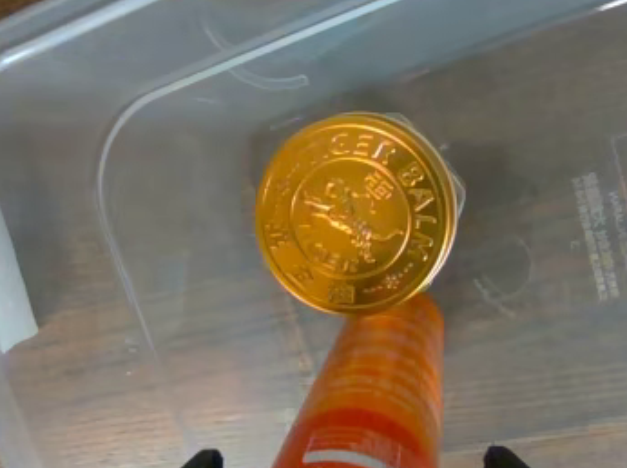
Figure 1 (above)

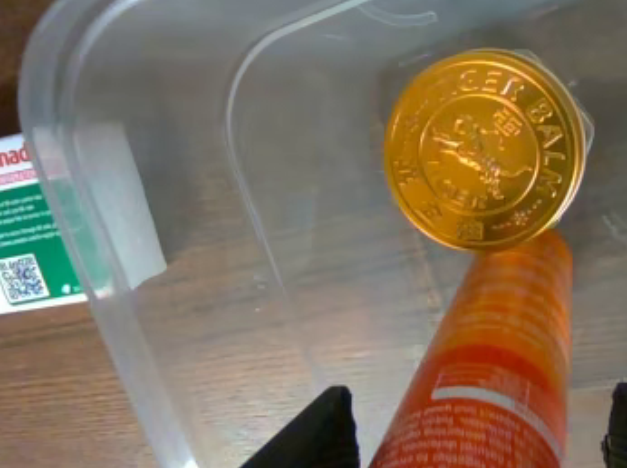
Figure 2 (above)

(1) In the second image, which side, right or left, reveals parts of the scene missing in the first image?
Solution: left
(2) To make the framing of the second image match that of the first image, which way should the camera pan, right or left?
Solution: right
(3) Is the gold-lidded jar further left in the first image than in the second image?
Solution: yes
